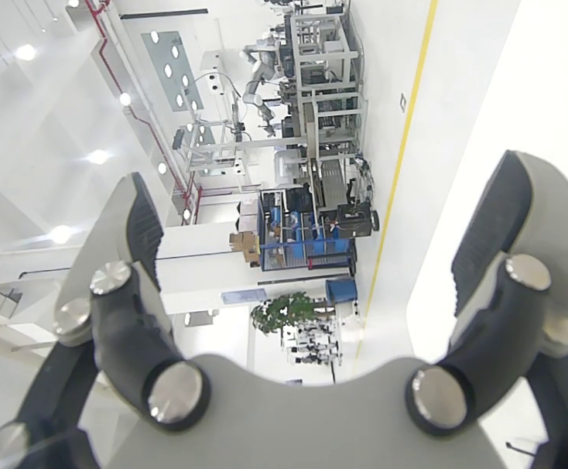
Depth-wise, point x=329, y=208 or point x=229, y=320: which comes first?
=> Point x=329, y=208.
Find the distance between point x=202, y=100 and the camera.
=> About 10.92 m.
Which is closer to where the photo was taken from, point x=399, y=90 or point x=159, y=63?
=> Point x=399, y=90.
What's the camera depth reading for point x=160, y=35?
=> About 10.79 m.
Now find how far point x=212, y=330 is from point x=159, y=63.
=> About 9.03 m.
